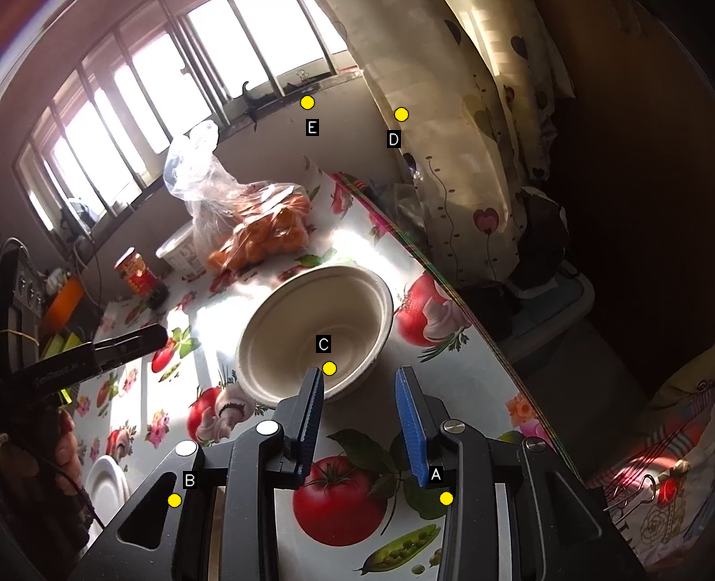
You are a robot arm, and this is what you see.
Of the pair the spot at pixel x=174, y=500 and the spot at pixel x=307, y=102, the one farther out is the spot at pixel x=307, y=102.
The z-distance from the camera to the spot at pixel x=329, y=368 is 0.23 m.
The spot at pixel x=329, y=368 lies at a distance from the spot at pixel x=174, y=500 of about 0.19 m.
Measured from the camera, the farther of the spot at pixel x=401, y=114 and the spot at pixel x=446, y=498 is the spot at pixel x=401, y=114.
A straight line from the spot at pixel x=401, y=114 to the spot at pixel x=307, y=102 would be 0.30 m long.
